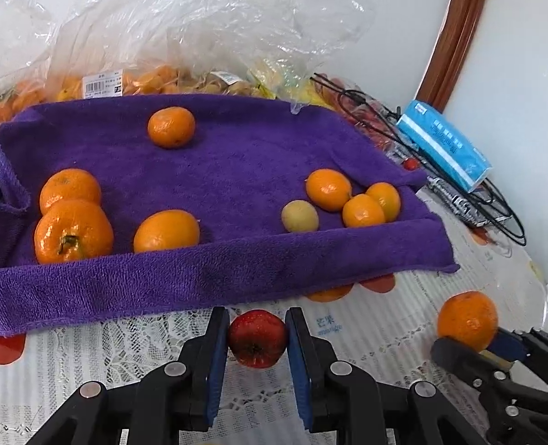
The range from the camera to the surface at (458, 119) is 52.4 cm.
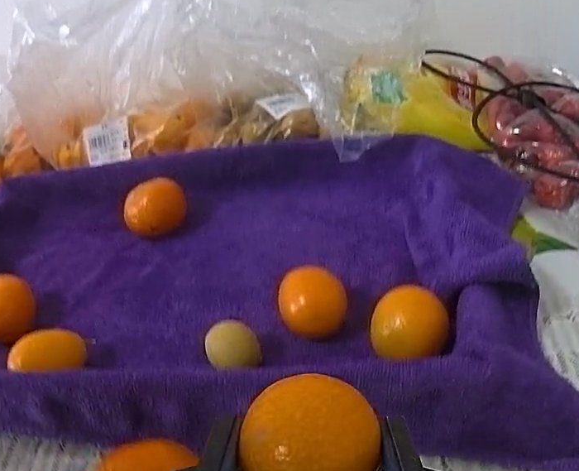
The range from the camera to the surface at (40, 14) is 25.0 cm.
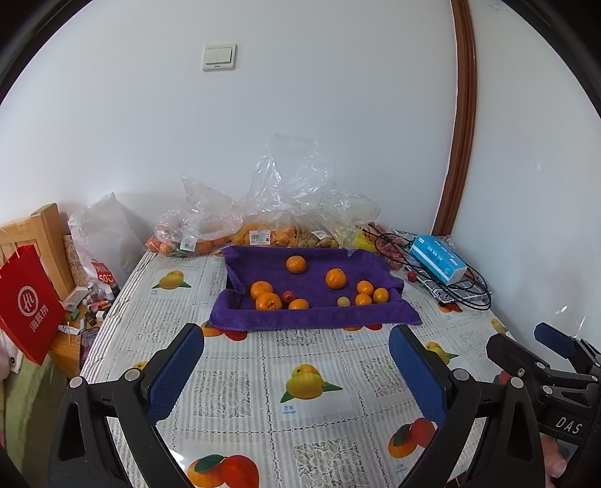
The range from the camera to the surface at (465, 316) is 41.8 cm.
